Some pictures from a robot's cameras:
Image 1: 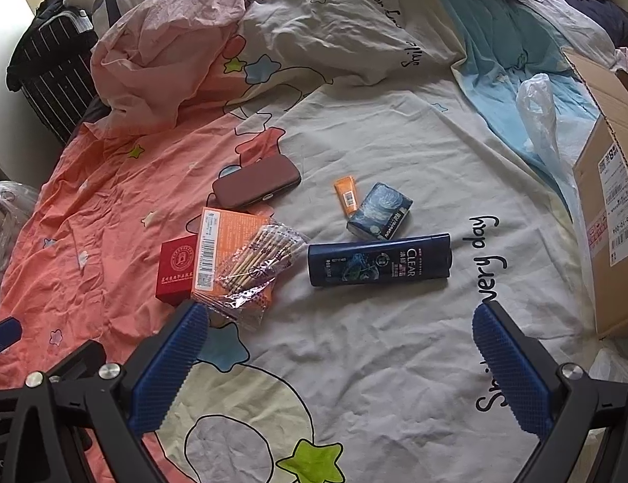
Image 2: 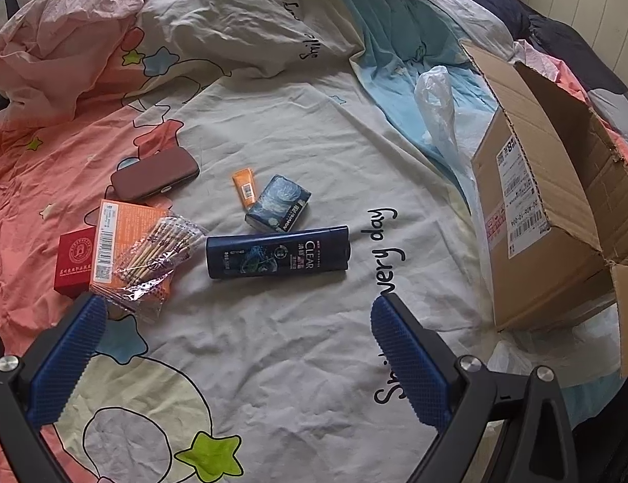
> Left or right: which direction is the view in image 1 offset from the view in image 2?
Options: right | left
left
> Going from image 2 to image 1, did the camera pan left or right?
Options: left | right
left
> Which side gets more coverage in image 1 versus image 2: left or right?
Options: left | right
left
